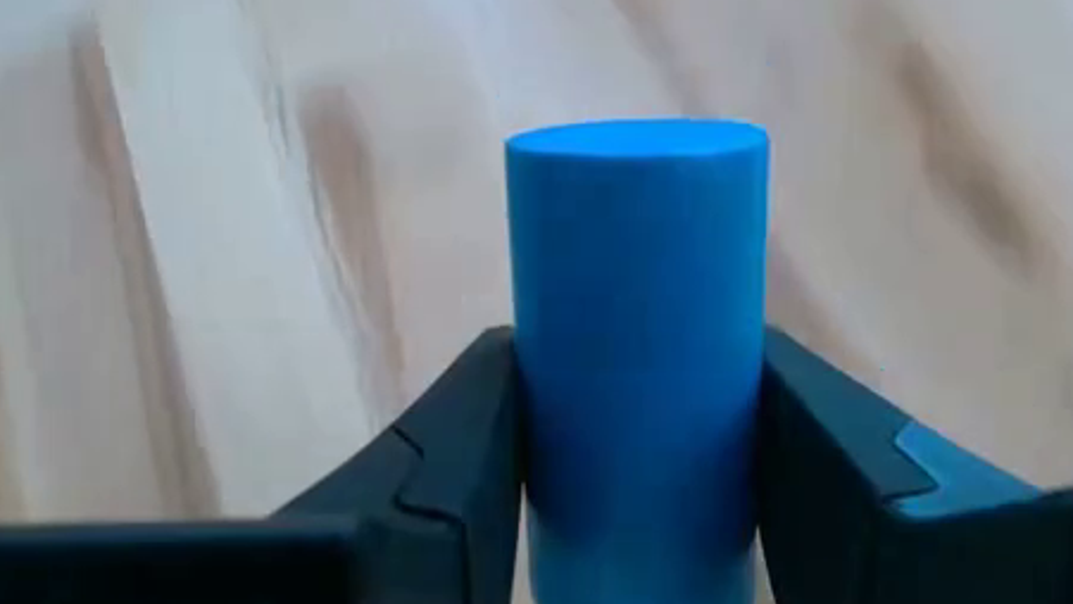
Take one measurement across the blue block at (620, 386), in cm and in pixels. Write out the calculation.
Actual span ~ 2.7 cm
Edges: (524, 386), (757, 386)
Span in the image = 757 - 524 = 233 px
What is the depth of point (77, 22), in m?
0.21
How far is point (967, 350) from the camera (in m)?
0.14
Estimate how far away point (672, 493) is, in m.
0.09
